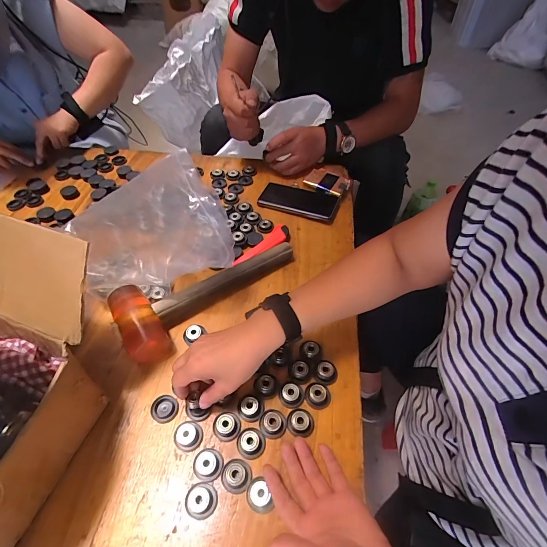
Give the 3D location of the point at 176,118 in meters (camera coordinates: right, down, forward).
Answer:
(-0.326, -0.523, 1.101)

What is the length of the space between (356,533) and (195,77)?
121.7 centimetres

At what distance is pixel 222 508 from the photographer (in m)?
0.356

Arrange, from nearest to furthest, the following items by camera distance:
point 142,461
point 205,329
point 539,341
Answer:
point 539,341 < point 142,461 < point 205,329

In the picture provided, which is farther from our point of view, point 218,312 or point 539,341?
point 218,312

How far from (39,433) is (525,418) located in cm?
42.5

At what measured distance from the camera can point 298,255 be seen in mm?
596

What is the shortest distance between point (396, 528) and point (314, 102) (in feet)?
3.237

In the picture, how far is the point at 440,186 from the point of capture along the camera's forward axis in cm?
131.5

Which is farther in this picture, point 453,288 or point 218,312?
point 218,312

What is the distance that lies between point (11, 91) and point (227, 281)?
0.825 metres

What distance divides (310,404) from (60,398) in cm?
28.5

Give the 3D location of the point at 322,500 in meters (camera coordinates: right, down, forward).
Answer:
(0.051, 0.238, 0.344)

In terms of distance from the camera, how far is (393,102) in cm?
82.0

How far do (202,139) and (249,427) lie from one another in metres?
0.914

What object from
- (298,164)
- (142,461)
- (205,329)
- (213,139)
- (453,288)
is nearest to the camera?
(453,288)

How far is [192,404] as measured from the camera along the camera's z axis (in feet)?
1.326

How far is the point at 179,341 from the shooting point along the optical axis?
0.485 meters

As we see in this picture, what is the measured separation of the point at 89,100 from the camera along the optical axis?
0.872m

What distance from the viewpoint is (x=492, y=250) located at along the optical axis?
281 millimetres

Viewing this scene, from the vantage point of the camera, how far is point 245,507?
1.165ft

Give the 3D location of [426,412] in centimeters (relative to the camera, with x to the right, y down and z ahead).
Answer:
(21.3, 19.4, 45.6)

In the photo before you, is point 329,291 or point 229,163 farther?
point 229,163
